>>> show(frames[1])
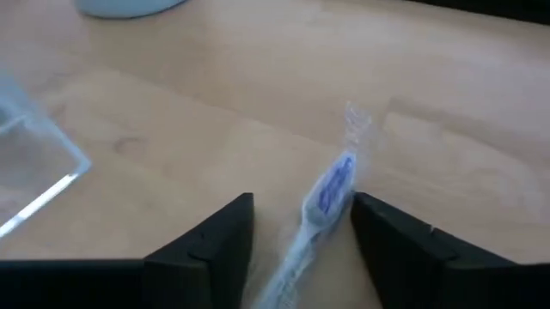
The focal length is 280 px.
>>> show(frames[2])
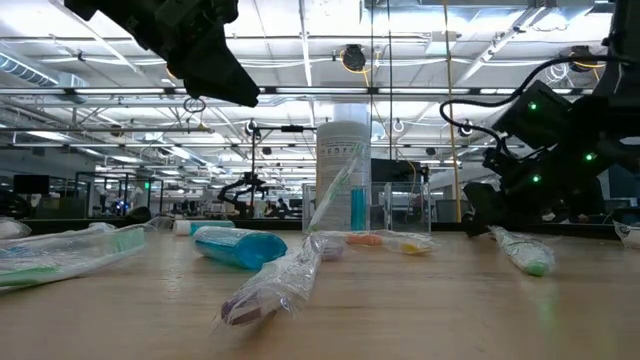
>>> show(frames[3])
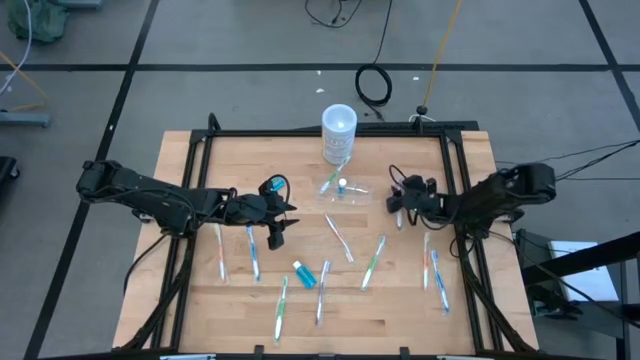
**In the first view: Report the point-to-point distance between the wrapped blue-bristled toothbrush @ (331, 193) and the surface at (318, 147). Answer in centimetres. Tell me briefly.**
About 2.4 centimetres.

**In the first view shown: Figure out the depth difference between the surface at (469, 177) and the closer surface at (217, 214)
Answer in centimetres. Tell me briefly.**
By about 3.1 centimetres.

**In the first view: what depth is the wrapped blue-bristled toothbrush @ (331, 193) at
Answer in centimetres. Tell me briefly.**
It's about 11.1 centimetres away.

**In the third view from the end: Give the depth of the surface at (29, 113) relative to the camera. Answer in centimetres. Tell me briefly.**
It's 14.4 centimetres away.

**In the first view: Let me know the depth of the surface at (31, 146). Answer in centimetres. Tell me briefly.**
Depth: 13.1 centimetres.

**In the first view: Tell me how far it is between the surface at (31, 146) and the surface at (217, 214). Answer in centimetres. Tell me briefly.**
Straight line: 11.2 centimetres.

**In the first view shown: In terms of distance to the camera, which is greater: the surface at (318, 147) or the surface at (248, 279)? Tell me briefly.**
The surface at (318, 147) is more distant.

